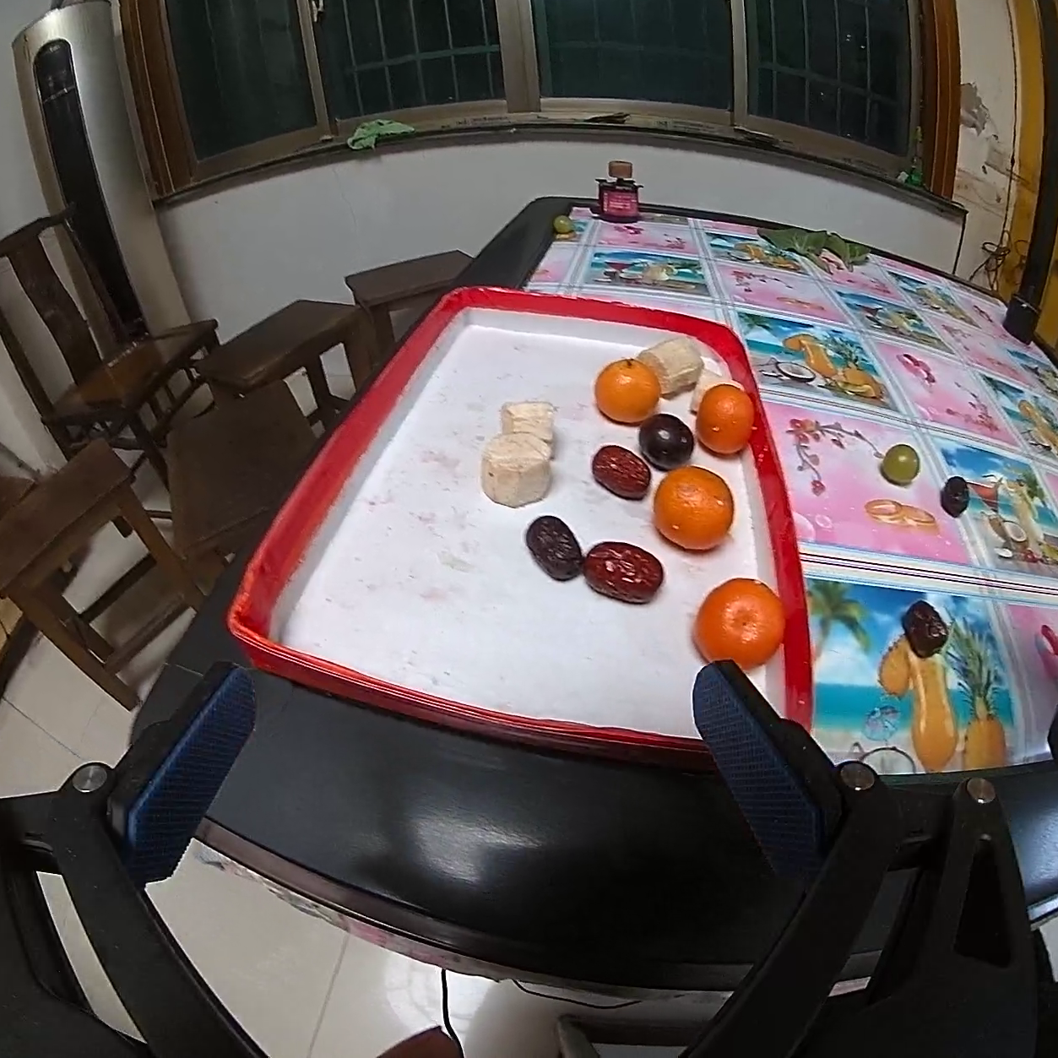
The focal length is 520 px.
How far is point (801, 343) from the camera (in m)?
0.362
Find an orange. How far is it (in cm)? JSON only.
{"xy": [693, 503], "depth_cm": 19.8}
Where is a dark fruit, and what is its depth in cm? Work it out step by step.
Pixel: (552, 545)
Endpoints: (537, 518), (573, 578)
Apparent size = sqrt((573 - 537)**2 + (578 - 518)**2) = 70 px
True size ~ 2.8 cm
Depth = focal length * true size / apparent size = 520 * 2.8 / 70 = 20.8 cm
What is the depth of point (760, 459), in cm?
23.5
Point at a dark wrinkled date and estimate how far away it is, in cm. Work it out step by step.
Pixel: (623, 572)
Endpoints: (614, 598), (632, 544)
Apparent size = sqrt((632 - 614)**2 + (598 - 544)**2) = 57 px
True size ~ 2.2 cm
Depth = focal length * true size / apparent size = 520 * 2.2 / 57 = 20.1 cm
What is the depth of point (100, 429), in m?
1.066
